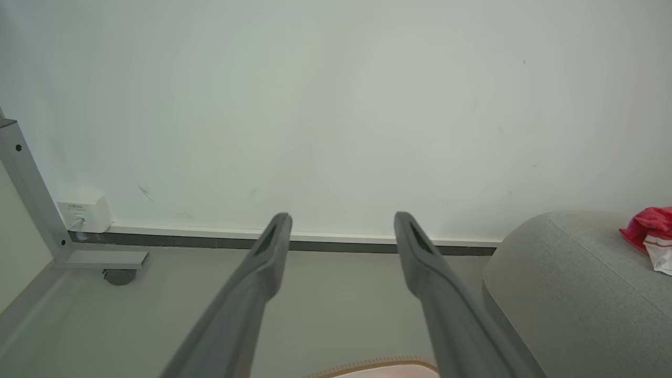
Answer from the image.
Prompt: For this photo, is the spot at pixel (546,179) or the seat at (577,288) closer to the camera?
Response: Looks like the seat at (577,288).

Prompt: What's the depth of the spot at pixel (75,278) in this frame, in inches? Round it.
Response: Its depth is about 21 in.

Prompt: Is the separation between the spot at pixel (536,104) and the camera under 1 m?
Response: Yep.

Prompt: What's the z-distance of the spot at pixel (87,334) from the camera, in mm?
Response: That's 452 mm.

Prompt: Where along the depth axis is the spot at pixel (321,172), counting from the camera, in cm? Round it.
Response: It's 62 cm away.

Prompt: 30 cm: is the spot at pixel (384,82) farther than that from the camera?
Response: Yep.

